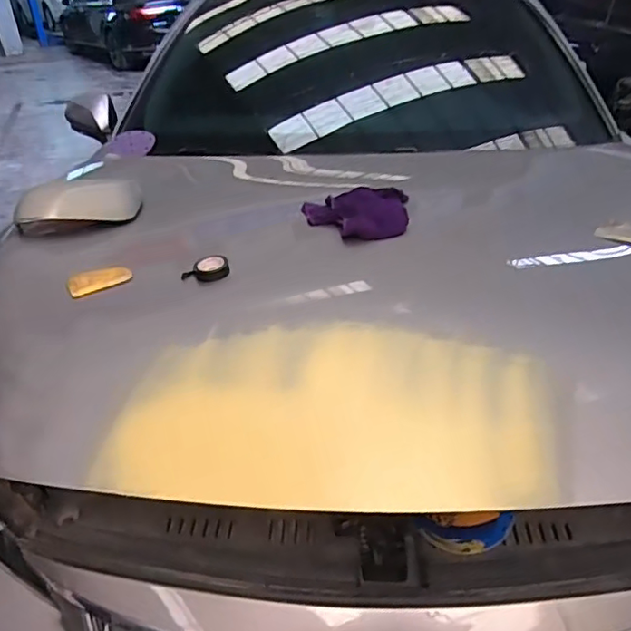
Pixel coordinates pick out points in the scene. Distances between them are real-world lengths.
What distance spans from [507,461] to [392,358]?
18.2cm

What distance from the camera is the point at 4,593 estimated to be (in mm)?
863

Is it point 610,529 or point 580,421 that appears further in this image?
point 610,529

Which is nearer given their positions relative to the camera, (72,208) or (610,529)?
(610,529)

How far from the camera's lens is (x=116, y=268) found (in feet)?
3.14

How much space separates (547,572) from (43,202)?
1043 millimetres

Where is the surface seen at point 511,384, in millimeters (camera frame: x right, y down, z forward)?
(237, 84, 682)

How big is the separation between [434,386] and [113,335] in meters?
0.45

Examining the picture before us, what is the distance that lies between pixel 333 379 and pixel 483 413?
0.633ft

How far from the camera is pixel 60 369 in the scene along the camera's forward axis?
753 millimetres

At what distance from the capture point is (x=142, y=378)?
0.75m

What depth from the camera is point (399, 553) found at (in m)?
0.83

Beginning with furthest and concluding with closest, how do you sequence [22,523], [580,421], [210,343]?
[22,523], [210,343], [580,421]

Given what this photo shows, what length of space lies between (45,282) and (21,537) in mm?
382

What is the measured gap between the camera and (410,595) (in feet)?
2.35

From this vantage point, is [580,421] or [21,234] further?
[21,234]

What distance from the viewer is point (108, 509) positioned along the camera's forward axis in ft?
2.80

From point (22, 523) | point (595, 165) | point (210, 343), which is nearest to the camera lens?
point (210, 343)

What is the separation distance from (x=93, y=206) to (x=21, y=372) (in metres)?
0.46

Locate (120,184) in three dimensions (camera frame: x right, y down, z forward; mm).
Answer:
(-391, -262, 1130)

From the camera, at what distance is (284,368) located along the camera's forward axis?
29.61 inches

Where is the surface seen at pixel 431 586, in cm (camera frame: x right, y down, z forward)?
(14.9, 34.9, 72.7)

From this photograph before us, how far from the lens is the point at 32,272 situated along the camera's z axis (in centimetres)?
92.4
